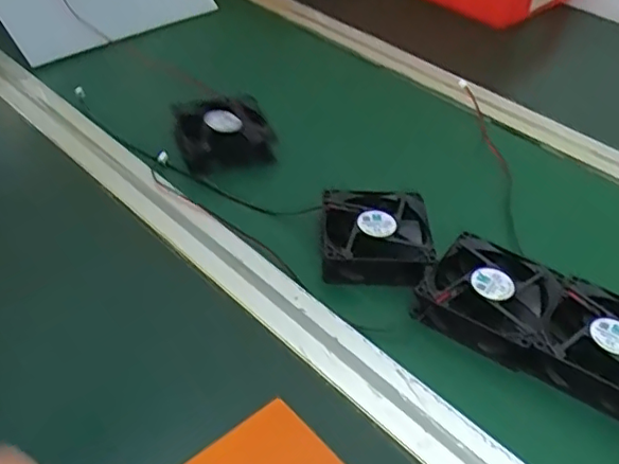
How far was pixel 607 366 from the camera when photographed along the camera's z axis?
398mm

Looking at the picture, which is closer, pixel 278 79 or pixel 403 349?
pixel 403 349

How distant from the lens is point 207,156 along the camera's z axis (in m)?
0.54

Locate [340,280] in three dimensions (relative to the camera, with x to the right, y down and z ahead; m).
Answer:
(0.022, 0.034, 0.451)

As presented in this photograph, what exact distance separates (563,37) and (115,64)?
1.864ft

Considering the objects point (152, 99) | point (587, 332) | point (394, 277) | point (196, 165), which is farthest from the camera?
point (152, 99)

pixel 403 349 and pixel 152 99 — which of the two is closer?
pixel 403 349

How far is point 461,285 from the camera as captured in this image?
0.43 meters

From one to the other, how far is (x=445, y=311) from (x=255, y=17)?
1.757ft

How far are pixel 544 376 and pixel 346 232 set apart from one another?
0.16 metres

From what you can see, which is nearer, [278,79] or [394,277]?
[394,277]

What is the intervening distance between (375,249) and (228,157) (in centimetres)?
17.2

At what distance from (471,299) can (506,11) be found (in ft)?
1.58

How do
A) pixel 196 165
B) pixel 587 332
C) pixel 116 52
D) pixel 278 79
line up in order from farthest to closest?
pixel 278 79, pixel 116 52, pixel 196 165, pixel 587 332

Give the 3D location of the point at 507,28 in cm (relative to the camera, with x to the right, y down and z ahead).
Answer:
(25.5, -26.3, 81.8)

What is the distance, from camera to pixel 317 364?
0.40 meters

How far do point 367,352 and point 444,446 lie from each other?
74mm

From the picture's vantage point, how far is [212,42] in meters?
0.81

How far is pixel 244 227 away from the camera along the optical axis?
1.770 feet

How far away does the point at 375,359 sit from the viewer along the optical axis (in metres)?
0.40

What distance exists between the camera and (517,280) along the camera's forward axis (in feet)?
1.43

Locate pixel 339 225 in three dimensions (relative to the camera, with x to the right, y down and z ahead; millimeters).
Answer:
(22, -5, 464)

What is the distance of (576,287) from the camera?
429 millimetres
